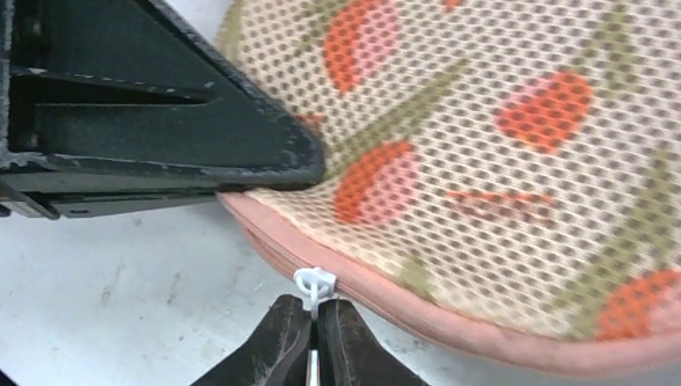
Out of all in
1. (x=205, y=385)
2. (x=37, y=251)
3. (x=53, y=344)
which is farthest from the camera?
(x=37, y=251)

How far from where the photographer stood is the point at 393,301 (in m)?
0.131

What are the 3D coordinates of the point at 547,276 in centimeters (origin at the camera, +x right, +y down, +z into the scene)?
(4.4, 1.8, 12.6)

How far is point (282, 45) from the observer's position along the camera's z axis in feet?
0.568

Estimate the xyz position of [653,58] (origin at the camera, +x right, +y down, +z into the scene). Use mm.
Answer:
(71, -30, 137)

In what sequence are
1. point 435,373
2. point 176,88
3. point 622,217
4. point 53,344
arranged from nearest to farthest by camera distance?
1. point 622,217
2. point 176,88
3. point 435,373
4. point 53,344

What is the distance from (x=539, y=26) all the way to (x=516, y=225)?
53mm

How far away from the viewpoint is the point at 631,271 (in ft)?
0.402

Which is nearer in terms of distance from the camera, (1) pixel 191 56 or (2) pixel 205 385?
(2) pixel 205 385

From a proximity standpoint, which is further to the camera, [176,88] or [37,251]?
[37,251]

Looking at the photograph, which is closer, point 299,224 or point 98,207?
point 299,224

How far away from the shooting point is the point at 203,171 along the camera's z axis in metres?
0.152

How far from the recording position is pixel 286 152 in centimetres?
15.8

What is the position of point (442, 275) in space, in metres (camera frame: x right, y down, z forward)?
(0.023, 0.019, 0.131)

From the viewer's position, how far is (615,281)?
123 mm

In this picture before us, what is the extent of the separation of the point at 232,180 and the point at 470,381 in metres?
0.102

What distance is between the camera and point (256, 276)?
0.231 meters

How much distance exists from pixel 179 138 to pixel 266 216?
0.031 meters

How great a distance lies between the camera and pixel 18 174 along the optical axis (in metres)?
0.135

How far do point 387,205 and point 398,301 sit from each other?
2.5cm

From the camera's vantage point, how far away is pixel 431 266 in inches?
5.21

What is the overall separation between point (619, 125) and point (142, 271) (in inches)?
7.76

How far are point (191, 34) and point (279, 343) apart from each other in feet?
0.301
